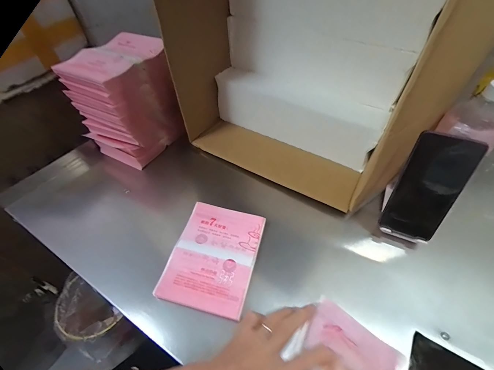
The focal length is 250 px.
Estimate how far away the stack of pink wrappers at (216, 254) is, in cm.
39.1
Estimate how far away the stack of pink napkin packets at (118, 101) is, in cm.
49.9
